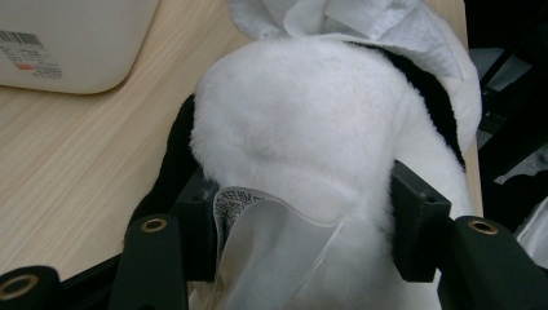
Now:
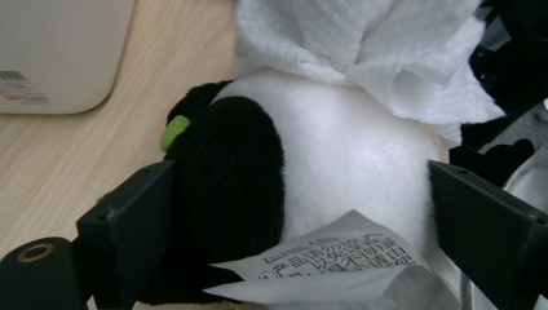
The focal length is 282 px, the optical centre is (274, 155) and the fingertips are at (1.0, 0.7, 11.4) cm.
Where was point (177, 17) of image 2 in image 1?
[202, 14]
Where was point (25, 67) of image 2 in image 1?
[42, 30]
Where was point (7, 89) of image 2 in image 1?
[19, 56]
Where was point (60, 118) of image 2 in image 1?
[70, 97]
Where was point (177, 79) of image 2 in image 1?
[197, 72]
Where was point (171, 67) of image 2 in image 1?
[191, 60]
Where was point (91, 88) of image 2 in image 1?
[108, 67]
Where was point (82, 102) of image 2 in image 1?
[97, 82]
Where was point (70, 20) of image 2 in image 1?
out of view
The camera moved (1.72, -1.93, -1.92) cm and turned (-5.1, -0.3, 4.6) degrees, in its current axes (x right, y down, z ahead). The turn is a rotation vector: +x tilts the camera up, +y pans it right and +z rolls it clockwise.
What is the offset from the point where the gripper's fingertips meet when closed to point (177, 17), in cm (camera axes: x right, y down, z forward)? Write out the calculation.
Match in image 1: (202, 14)
Lens distortion: small
Corrected for the turn = (202, 14) rotated by (5.1, 0.3, -4.6) degrees = (187, -12)
Shift in y = -12 - 17 = -29 px
Pixels from centre = -12 - 155 = -167 px
Depth = (focal length · move down - pixels from centre · move ahead) / shift = (282 · (-1.93) - (-167) · (-1.92)) / (-29) = (-544.26 - 320.64) / (-29) = -864.9 / (-29) = 29.8 cm
Right of the camera ≈ -10.3 cm
Down from the camera ≈ -14.8 cm
From the fingertips = (right, down, depth) - fingertips = (-10.3, -14.8, 29.8) - (1.0, 0.7, 11.4) = (-11.3, -15.5, 18.4) cm
Would the fingertips close on that exact spot? no
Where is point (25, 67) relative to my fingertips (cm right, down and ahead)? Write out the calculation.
Match in image 1: (42, 30)
Lens distortion: small
Corrected for the turn = (42, 30) rotated by (5.1, 0.3, -4.6) degrees = (24, 19)
Shift in y = 19 - 67 = -48 px
Pixels from centre = 19 - 155 = -136 px
Depth = (focal length · move down - pixels from centre · move ahead) / shift = (282 · (-1.93) - (-136) · (-1.92)) / (-48) = (-544.26 - 261.12) / (-48) = -805.38 / (-48) = 16.8 cm
Right of the camera ≈ -15.0 cm
Down from the camera ≈ -5.3 cm
From the fingertips = (right, down, depth) - fingertips = (-15.0, -5.3, 16.8) - (1.0, 0.7, 11.4) = (-16.0, -6.0, 5.4) cm
Would the fingertips close on that exact spot? no
